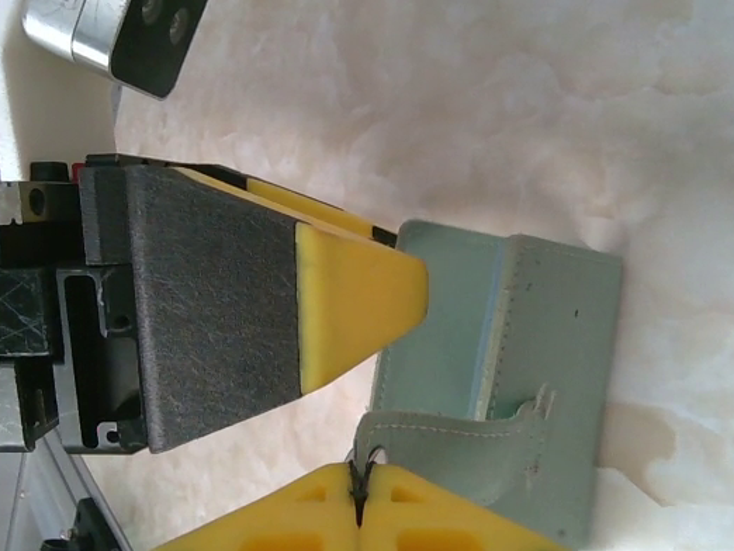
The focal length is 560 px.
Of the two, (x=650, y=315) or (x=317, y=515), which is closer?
(x=317, y=515)

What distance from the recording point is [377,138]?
27.6cm

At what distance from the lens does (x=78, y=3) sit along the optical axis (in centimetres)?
13.0

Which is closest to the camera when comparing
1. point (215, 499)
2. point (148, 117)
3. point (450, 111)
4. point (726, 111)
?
point (726, 111)

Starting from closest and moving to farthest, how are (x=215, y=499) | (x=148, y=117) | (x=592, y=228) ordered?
(x=592, y=228)
(x=215, y=499)
(x=148, y=117)

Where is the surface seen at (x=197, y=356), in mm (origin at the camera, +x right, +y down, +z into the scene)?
(-34, 16, 111)

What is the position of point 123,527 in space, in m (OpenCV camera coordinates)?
(-0.204, 0.211, 0.452)

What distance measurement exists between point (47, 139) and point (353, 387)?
17.9 cm

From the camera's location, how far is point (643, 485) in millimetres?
177

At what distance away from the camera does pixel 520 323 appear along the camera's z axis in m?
0.148

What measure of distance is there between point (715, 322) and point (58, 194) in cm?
18.5

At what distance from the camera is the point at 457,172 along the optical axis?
0.240 metres

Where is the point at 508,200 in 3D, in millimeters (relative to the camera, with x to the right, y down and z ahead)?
(56, -30, 221)

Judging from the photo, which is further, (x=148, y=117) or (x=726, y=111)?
(x=148, y=117)

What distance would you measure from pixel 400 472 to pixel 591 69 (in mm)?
174

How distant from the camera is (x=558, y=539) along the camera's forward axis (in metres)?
0.179

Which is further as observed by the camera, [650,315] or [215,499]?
[215,499]

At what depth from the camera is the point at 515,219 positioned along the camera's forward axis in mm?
218

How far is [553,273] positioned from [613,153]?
0.214 feet

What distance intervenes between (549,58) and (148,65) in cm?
14.6

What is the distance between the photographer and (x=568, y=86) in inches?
8.14

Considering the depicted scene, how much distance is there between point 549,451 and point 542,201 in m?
0.094

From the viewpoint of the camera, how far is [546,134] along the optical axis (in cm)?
21.2
